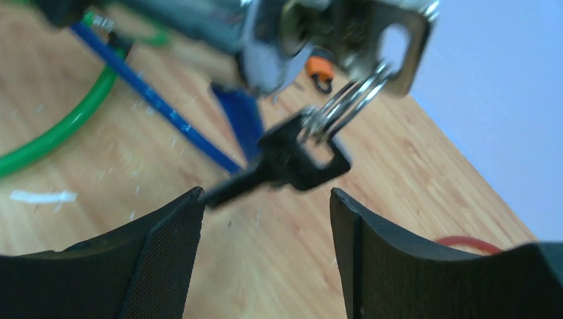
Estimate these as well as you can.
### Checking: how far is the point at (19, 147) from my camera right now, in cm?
19.1

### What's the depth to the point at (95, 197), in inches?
8.1

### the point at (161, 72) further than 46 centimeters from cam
No.

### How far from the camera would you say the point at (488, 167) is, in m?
0.560

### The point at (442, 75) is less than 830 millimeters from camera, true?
Yes.

